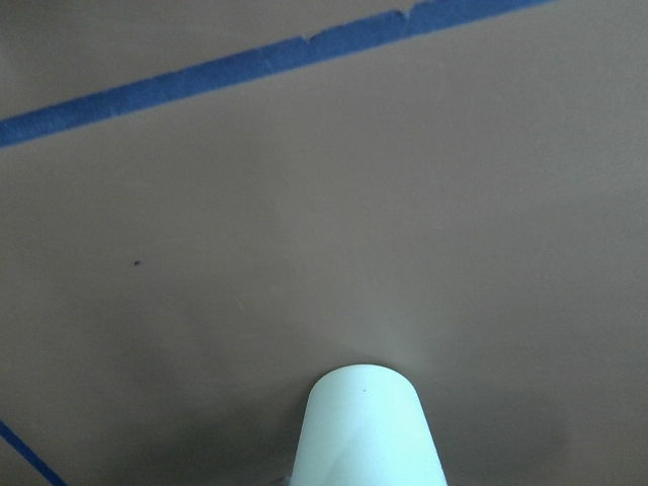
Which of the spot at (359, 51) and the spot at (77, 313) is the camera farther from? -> the spot at (77, 313)
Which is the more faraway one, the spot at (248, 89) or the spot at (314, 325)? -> the spot at (314, 325)
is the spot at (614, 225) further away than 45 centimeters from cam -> nope
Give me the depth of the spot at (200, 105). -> approximately 16 centimeters
